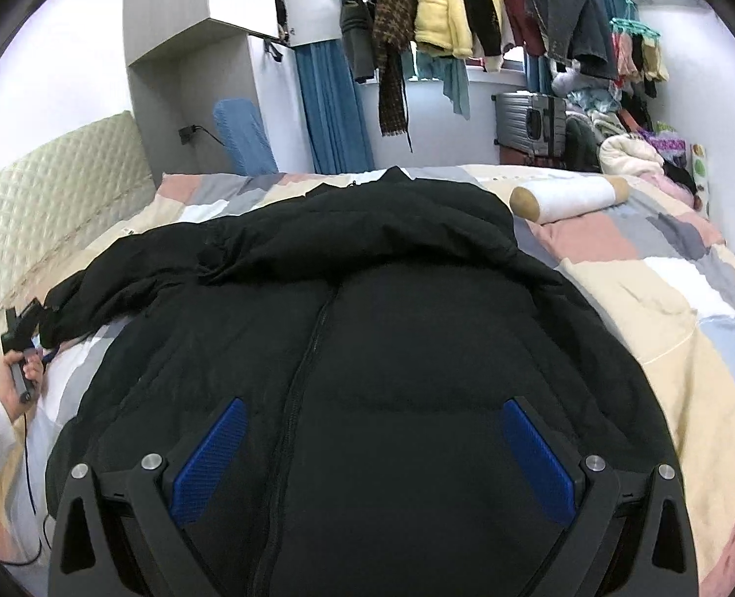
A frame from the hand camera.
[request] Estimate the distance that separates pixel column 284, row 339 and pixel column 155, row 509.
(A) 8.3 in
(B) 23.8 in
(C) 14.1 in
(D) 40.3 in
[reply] (A) 8.3 in
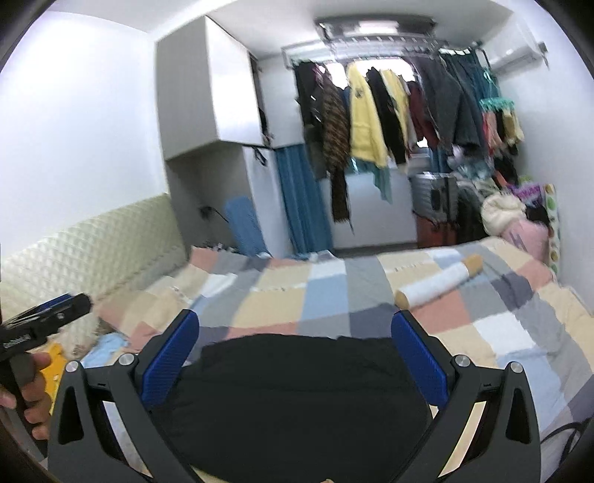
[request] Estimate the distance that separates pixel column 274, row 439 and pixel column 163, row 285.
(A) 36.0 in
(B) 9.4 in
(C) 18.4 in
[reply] (A) 36.0 in
